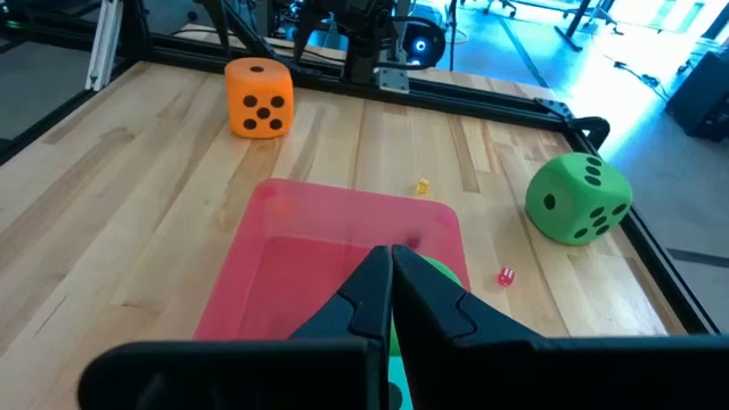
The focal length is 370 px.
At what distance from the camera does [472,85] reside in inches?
27.35

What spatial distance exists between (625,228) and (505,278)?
218mm

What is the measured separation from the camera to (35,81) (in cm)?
52.9

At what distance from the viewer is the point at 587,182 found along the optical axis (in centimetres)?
39.0

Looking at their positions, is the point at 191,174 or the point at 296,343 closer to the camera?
the point at 296,343

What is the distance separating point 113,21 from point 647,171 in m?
2.77

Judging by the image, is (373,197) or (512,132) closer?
(373,197)

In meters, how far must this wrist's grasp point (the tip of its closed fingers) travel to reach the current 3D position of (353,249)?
0.27

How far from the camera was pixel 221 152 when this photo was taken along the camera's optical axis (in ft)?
1.52

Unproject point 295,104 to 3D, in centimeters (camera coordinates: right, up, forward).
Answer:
(-10.4, 15.4, 57.6)

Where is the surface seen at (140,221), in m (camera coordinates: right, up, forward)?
(-0.219, -0.018, 0.363)

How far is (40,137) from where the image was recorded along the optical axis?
1.408ft

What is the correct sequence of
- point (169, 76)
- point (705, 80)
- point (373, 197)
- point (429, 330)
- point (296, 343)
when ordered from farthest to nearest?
point (705, 80), point (169, 76), point (373, 197), point (429, 330), point (296, 343)

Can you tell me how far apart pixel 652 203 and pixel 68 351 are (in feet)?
8.37

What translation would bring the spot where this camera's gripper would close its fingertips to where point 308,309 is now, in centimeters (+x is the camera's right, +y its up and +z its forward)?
(-5.8, -7.3, 21.3)

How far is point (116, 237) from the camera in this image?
0.34 m

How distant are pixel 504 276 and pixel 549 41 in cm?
437.7

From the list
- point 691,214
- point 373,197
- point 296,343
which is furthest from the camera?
point 691,214

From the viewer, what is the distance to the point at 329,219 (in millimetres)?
368

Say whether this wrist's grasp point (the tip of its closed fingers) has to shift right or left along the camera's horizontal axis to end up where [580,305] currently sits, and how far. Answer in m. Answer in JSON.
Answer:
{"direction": "right", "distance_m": 0.209}

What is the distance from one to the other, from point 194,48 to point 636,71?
168.19 inches

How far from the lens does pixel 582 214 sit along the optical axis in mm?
397

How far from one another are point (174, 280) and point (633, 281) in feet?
1.54

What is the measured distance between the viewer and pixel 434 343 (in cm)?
6.6

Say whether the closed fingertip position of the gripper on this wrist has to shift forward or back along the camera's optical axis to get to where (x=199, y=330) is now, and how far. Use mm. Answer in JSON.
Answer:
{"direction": "forward", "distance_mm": 166}

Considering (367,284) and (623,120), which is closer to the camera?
(367,284)

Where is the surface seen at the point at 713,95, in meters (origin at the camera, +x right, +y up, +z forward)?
(2.484, 0.766, 2.598)
